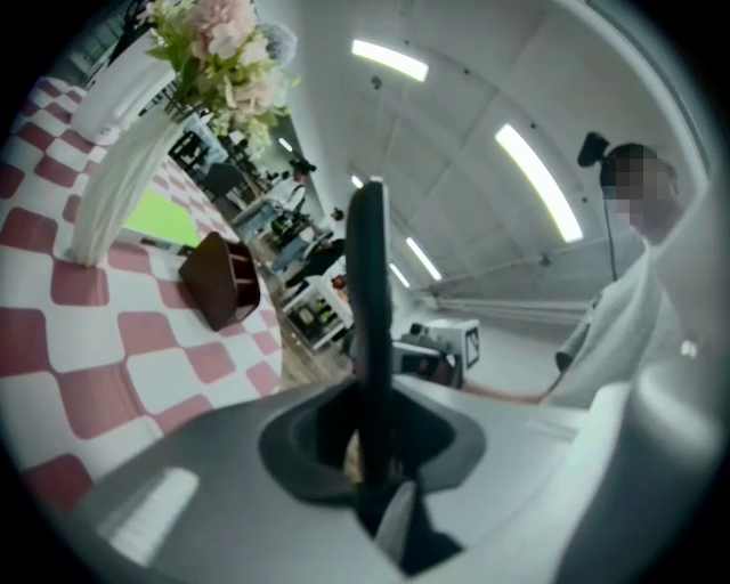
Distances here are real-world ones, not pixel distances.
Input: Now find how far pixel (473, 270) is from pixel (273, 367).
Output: roughly 14.2 ft
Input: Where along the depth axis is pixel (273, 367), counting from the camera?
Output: roughly 1.1 ft
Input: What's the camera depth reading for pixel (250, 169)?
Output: roughly 9.6 ft
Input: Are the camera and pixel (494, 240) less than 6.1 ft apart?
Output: nope
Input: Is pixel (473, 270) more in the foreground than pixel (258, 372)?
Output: nope
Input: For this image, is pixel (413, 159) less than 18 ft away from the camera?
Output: yep
